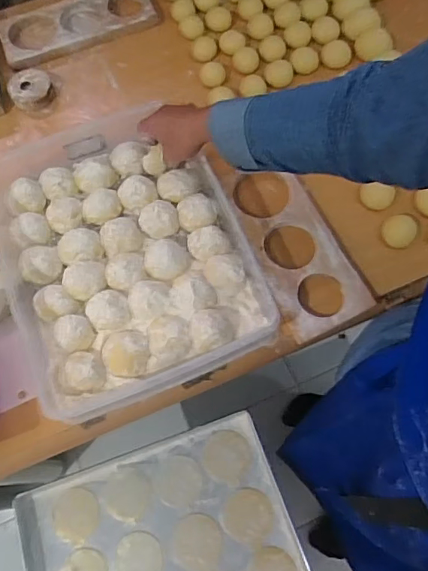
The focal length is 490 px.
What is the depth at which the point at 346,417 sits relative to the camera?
1.863ft

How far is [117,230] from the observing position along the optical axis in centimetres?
63.4

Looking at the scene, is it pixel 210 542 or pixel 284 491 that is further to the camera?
pixel 284 491

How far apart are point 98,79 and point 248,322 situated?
472 millimetres

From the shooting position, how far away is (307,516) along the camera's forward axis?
1221 mm

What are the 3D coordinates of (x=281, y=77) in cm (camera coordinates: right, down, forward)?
(10.4, -32.2, 74.2)

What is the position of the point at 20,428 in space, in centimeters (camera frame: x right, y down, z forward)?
(-23.4, 17.2, 59.3)

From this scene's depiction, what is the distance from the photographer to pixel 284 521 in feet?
2.60

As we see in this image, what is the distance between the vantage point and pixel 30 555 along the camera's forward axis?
785 mm

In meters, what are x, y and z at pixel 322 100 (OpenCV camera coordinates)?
(0.104, -0.176, 0.460)

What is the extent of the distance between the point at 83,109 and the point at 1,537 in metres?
1.05

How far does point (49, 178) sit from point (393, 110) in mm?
464

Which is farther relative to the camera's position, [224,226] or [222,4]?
[222,4]

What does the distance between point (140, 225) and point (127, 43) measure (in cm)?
34.8

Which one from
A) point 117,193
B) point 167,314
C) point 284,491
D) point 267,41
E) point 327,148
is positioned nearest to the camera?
point 327,148

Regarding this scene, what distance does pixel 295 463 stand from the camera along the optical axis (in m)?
0.83

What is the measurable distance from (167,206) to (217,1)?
0.41 meters

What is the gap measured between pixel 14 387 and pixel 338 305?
0.42 meters

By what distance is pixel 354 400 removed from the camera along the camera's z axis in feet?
1.80

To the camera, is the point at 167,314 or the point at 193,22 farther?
the point at 193,22

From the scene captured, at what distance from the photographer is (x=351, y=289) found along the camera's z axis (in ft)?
2.03

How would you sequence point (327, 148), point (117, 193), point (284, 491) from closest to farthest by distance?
point (327, 148)
point (117, 193)
point (284, 491)

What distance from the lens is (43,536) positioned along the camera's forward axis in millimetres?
796
